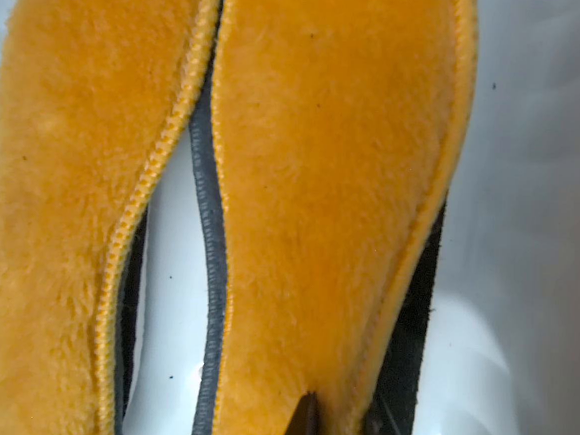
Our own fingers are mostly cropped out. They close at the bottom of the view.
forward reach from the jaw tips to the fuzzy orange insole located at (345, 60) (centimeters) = 3.6
